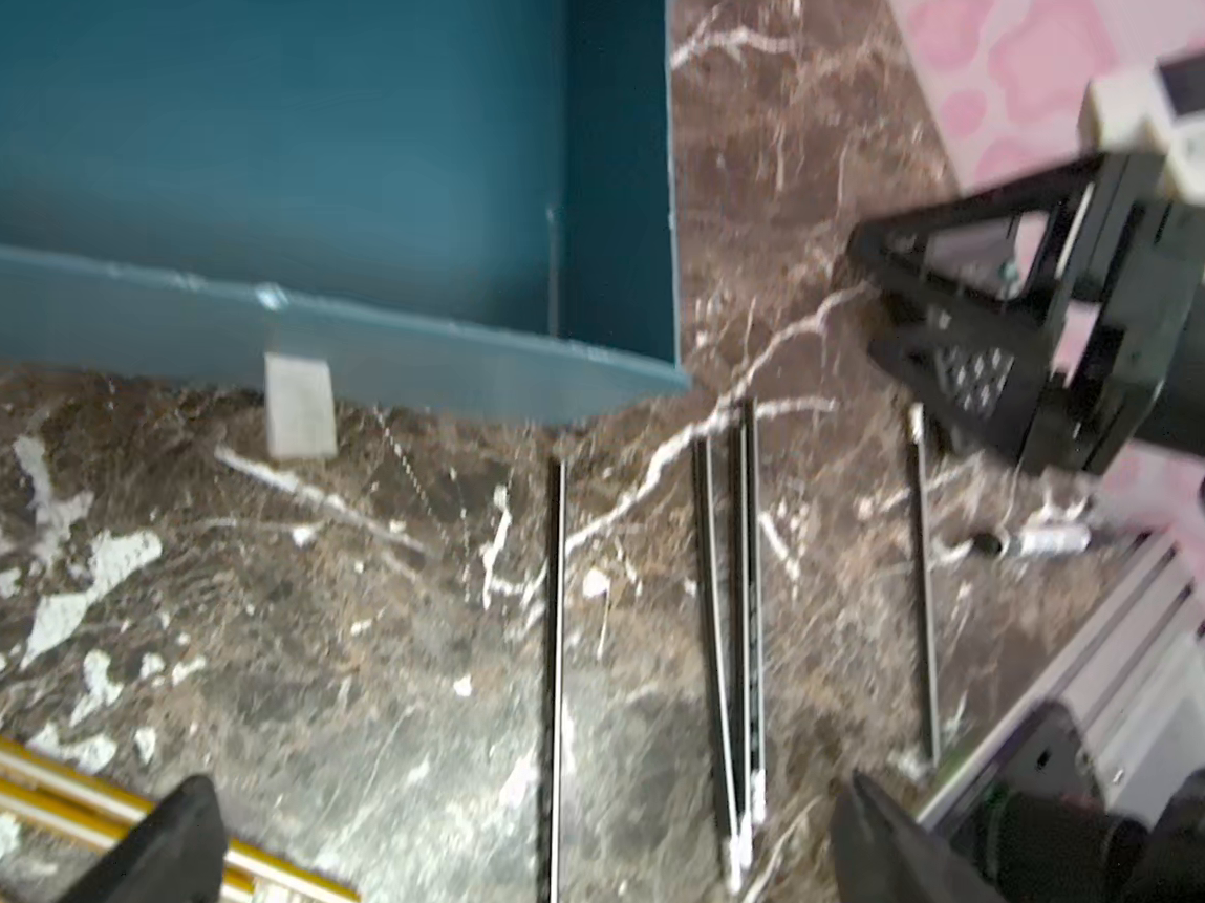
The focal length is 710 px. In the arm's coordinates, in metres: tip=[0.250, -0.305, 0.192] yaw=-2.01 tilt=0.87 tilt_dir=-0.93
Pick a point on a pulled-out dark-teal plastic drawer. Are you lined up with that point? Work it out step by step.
Pulled-out dark-teal plastic drawer: at (196, 77)
Going straight down, the gripper lands at: (277, 701)
Error right in the picture ≈ -0.050 m
Error up in the picture ≈ 0.162 m
Picture right, in the arm's axes = (cos(yaw), sin(yaw)) = (cos(-2.01), sin(-2.01)) = (-0.425, -0.905)
Picture up, in the arm's axes = (-sin(yaw), cos(yaw)) = (0.905, -0.425)
Move = error right × picture right + error up × picture up = -0.050 × (-0.425, -0.905) + 0.162 × (0.905, -0.425) = (0.168, -0.024) m
Target = tip + move = (0.250, -0.305) + (0.168, -0.024) = (0.418, -0.329) m
Distance to move = √(0.168² + (-0.024)²) = 0.170 m
Lined up (within 0.02 m)? 0.170 ≥ 0.02, so no
